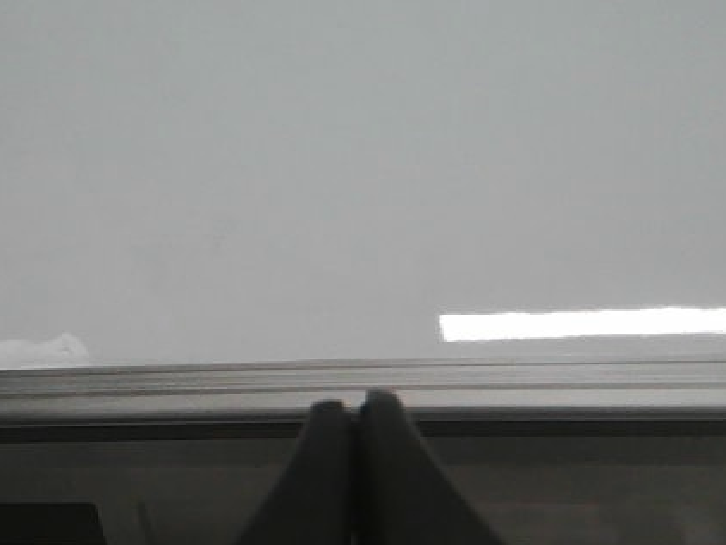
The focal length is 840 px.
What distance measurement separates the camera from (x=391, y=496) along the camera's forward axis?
0.088 m

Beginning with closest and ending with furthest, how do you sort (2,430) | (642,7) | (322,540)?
(322,540)
(642,7)
(2,430)

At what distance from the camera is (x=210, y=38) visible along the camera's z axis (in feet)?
1.072

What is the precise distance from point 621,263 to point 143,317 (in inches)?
6.94

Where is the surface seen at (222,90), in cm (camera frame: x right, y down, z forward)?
(-5.4, -7.1, 32.4)

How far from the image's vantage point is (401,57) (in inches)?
12.24

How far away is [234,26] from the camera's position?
1.066 ft

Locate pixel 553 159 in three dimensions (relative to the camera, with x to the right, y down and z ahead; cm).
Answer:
(6.8, -4.0, 29.8)

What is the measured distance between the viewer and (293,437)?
0.313 metres

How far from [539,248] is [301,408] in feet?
0.334

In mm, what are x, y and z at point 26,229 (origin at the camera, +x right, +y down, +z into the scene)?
(-133, -17, 334)

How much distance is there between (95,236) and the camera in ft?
1.078

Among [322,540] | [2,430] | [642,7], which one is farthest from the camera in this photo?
[2,430]

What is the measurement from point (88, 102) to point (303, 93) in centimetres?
8.9

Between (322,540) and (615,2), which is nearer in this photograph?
(322,540)

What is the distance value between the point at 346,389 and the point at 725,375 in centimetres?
12.7

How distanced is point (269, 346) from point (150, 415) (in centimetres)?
5.0

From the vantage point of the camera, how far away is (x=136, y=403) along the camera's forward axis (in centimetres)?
31.6

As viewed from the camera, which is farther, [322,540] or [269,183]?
[269,183]

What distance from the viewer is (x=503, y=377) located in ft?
0.968

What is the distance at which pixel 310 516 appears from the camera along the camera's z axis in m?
0.084

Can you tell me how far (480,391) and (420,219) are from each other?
0.212ft
